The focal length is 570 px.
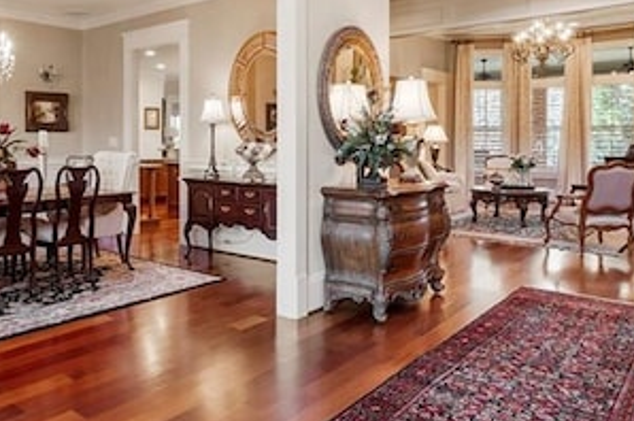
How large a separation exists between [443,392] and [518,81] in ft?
31.1

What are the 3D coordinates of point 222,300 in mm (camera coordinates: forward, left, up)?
(4196, 717, -639)

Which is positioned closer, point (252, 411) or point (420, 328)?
point (252, 411)

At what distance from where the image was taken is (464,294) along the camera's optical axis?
4775 millimetres

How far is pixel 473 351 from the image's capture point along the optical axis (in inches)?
138

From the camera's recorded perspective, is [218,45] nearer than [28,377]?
No

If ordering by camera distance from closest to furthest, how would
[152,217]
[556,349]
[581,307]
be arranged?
[556,349] → [581,307] → [152,217]

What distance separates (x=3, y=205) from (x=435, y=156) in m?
7.72

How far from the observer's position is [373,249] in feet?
13.0

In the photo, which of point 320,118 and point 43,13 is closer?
point 320,118

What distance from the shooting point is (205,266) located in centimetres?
527

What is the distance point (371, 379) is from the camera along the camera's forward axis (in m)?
3.04

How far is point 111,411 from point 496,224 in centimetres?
689

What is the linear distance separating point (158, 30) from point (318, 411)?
5457mm

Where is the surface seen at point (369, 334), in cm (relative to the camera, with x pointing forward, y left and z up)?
(372, -26, -72)

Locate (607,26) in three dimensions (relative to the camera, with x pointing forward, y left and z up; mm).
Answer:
(10723, -4692, 3183)

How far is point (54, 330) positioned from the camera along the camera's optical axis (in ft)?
10.8

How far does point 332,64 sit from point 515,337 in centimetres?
204

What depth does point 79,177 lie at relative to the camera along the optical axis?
13.4ft

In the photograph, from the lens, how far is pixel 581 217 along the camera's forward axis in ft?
21.5

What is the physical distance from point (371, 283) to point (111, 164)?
2.71 m

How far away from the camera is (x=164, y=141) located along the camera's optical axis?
11.4m

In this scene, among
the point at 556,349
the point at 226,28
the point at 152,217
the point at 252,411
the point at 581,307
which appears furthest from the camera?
the point at 152,217
